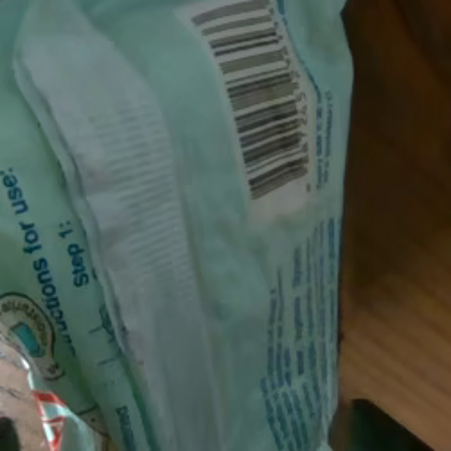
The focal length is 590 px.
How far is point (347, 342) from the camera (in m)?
0.12
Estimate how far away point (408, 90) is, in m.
0.10
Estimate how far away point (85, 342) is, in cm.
7.9
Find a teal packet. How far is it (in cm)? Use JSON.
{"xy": [74, 141], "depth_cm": 7.1}
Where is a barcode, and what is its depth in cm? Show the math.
Location: (238, 26)
Opposite edges: (229, 2), (292, 182)
Apparent size = √((292 − 229)² + (182 − 2)²) = 191 px
Physical size ≈ 2.6 cm
Depth = focal length × physical size ÷ apparent size = 590 × 2.6 ÷ 191 = 8.0 cm
